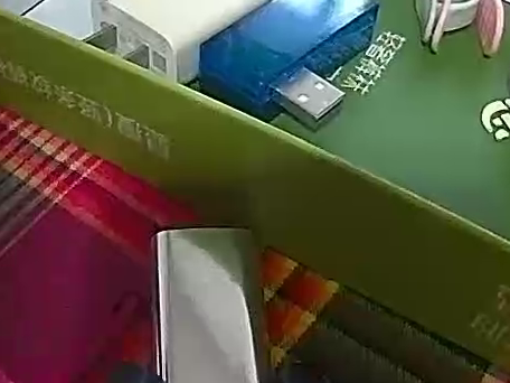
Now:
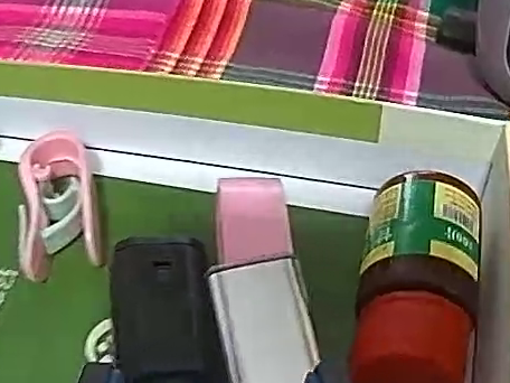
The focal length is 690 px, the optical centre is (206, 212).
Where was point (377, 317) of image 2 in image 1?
out of view
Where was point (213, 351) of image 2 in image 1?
out of view
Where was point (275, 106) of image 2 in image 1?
out of view
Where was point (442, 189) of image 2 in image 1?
out of view
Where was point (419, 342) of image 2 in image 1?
out of view
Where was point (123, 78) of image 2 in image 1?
out of view
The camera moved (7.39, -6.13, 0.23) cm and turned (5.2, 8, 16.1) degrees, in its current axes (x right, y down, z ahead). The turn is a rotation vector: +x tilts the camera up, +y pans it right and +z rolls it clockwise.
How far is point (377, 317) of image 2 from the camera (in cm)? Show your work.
Match in image 1: out of view, so can't triangulate
Depth by eye: about 15.2 cm
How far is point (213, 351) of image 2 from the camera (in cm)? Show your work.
Match in image 1: out of view, so can't triangulate
Depth by eye: about 15.5 cm
